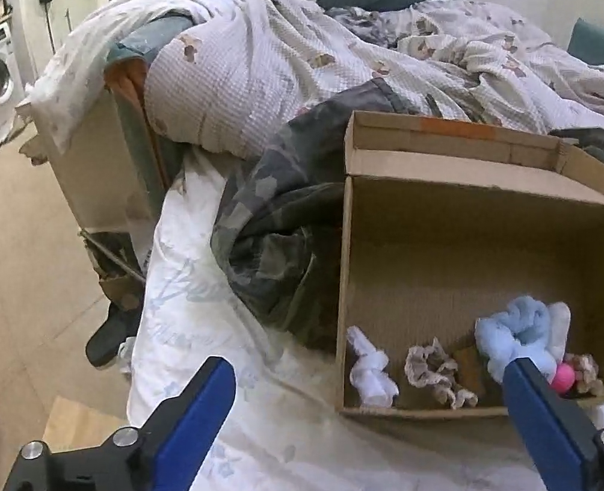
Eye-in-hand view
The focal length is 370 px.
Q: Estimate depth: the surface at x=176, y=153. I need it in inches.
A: 22.6
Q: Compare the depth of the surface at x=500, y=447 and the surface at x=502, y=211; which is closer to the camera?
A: surface at x=500, y=447
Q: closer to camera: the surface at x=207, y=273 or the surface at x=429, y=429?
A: surface at x=429, y=429
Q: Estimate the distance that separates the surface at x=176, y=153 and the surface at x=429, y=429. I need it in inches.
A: 20.9
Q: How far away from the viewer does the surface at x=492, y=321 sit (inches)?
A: 11.7
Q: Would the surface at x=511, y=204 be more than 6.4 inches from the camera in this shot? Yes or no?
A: yes
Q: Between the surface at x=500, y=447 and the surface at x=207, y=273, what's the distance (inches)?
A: 14.0
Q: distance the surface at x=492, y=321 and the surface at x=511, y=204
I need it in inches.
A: 4.3
